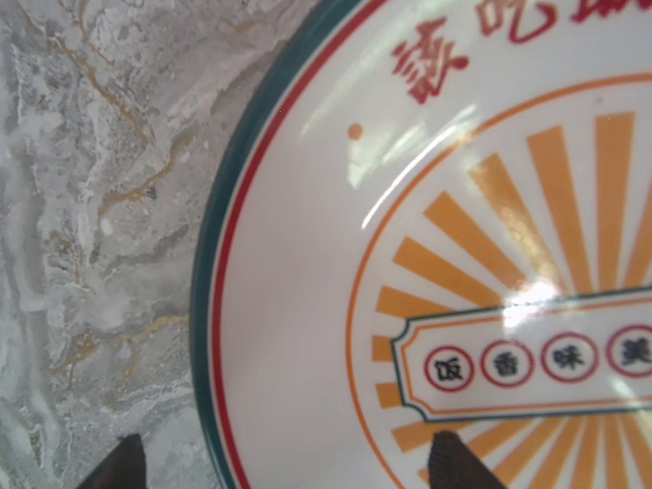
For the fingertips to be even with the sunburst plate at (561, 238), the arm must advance 1.7 cm.
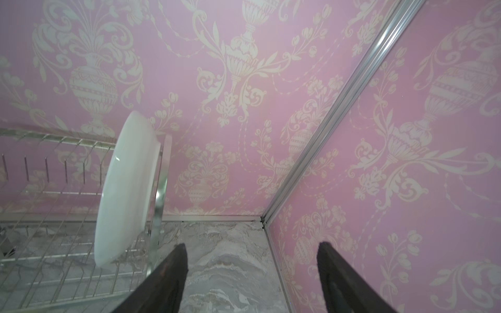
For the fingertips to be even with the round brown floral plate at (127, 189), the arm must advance 8.7 cm.
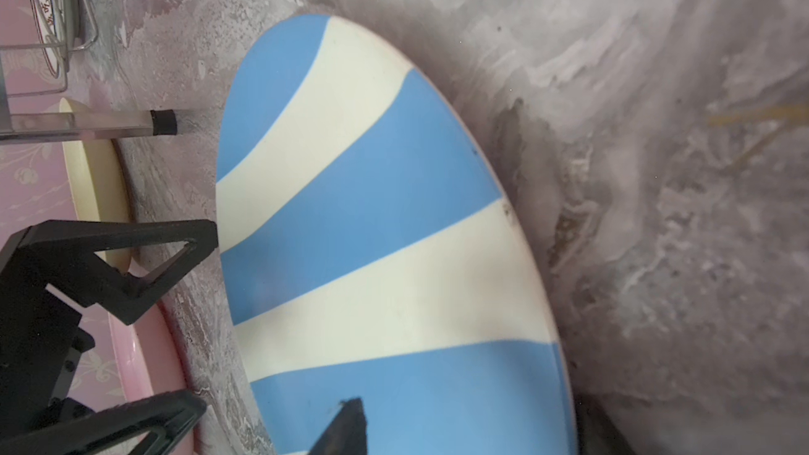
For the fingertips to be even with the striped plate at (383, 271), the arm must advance 4.3 cm.
